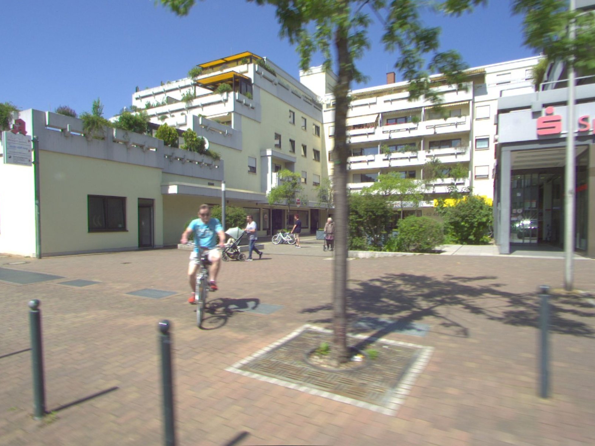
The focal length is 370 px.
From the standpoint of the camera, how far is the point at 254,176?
30.1 m

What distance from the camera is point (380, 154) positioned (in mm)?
38198

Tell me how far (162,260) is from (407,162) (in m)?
29.5

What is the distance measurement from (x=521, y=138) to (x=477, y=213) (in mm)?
6010

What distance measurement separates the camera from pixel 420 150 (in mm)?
36887

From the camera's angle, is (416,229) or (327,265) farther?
(416,229)

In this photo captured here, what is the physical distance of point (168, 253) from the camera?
1535 cm

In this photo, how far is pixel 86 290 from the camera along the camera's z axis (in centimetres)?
748

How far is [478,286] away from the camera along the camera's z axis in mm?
7425

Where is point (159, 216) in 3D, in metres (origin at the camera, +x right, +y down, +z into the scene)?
(-7.05, -0.33, 18.40)

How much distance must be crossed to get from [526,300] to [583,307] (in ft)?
2.43

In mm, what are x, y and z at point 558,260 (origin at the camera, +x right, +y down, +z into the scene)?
(7515, 1049, 10775)

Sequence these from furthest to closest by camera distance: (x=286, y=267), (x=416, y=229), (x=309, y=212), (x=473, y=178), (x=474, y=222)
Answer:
(x=309, y=212) > (x=473, y=178) > (x=474, y=222) > (x=416, y=229) > (x=286, y=267)

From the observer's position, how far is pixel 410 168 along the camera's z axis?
37903 mm

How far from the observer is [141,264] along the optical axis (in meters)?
11.4

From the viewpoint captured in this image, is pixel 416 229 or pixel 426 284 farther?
pixel 416 229

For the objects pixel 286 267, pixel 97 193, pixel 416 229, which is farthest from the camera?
pixel 97 193

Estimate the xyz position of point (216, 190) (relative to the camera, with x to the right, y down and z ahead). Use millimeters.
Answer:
(-4582, -1799, 20635)

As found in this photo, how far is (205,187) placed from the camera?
19.8 m

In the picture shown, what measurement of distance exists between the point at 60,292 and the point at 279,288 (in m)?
4.49

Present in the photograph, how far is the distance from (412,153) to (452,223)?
1984 cm

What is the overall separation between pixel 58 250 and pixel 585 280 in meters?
16.6

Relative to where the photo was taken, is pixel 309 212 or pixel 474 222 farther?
pixel 309 212
